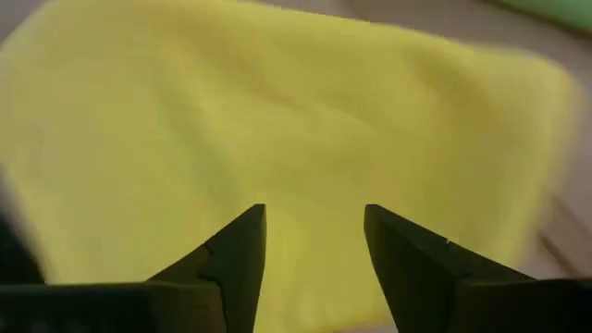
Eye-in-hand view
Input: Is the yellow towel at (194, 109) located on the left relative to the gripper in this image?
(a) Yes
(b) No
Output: a
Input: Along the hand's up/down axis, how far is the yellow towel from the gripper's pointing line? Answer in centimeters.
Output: up by 2.0 cm
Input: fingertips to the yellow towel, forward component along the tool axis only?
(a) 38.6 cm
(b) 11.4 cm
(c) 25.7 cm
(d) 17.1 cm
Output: b
